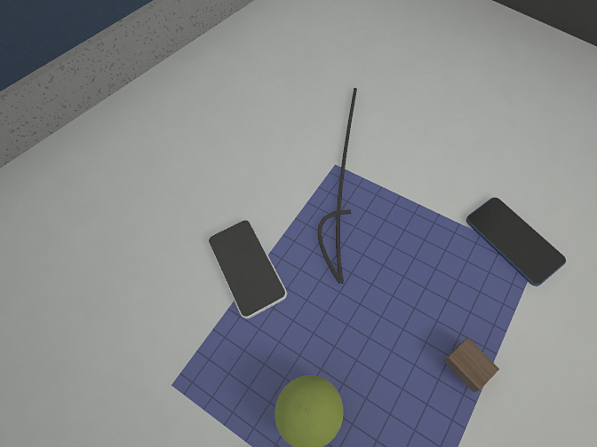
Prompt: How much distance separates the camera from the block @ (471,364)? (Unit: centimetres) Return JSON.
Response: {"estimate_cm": 49.3}

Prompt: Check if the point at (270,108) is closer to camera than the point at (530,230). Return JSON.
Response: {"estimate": false}

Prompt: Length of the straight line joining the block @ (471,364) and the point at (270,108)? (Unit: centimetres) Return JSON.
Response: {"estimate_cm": 57.2}

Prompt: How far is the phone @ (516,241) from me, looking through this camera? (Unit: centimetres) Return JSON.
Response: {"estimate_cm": 58.5}

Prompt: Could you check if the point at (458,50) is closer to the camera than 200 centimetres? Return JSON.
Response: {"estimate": true}

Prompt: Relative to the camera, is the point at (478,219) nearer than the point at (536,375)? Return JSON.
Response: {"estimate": false}

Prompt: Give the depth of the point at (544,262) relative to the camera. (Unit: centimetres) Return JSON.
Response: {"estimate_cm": 56.4}

